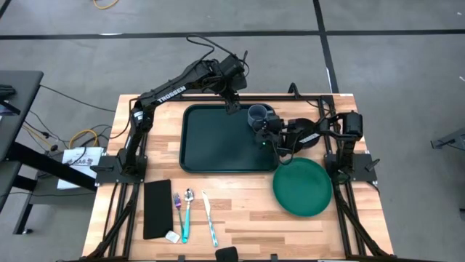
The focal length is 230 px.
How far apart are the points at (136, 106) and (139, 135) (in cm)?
10.7
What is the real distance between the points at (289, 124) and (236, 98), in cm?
29.4
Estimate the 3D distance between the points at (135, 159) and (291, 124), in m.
0.655
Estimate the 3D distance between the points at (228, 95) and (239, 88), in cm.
5.1
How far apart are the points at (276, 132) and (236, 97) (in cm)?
24.9
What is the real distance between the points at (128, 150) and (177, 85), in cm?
34.2
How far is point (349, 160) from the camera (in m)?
0.877
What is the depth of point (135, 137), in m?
0.801
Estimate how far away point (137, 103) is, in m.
0.745
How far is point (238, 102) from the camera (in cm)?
81.8
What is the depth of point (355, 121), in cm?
69.0
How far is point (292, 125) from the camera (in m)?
0.996
